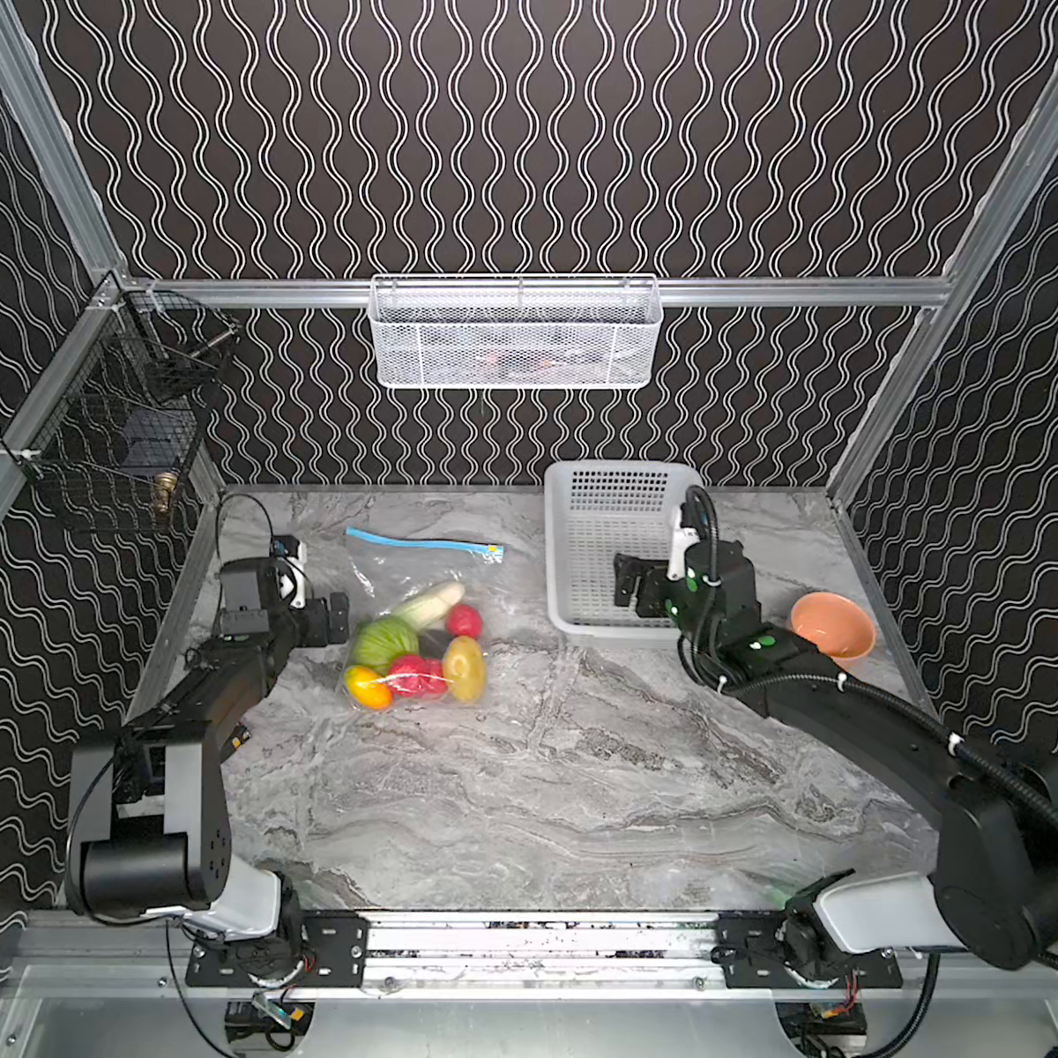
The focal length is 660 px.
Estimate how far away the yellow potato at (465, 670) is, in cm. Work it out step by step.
Actual span ~ 9.6 cm
Edge pixels: (465, 635), (465, 704)
Span in pixels = 704 - 635 = 69 px
Depth = focal length * actual span / span in pixels = 660 * 9.6 / 69 = 91.8 cm
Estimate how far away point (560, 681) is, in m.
0.983
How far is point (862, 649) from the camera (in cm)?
93.8
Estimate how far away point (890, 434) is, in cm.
112.5
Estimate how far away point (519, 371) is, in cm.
91.6
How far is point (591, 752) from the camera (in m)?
0.916
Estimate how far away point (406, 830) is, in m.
0.852
